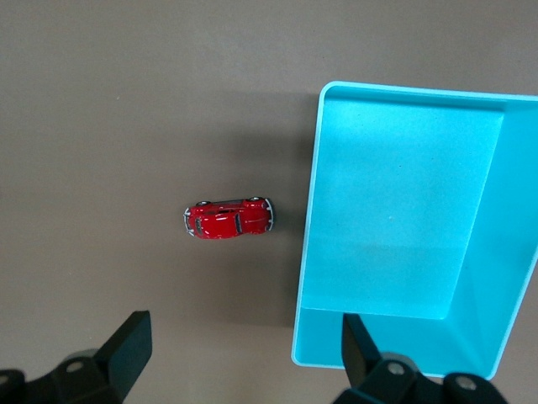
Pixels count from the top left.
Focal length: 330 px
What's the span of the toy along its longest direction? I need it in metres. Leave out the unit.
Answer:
0.118
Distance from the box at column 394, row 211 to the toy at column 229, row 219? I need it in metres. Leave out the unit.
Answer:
0.214
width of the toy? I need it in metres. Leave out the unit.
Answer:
0.046
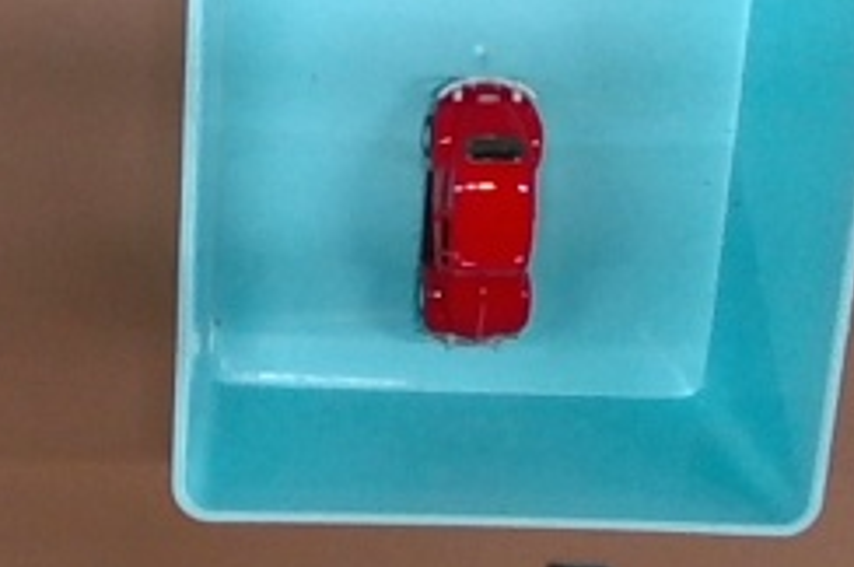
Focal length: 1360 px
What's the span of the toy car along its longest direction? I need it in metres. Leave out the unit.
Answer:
0.101
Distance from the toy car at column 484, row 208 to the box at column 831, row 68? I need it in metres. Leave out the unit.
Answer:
0.135
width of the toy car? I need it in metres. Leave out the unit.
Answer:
0.042
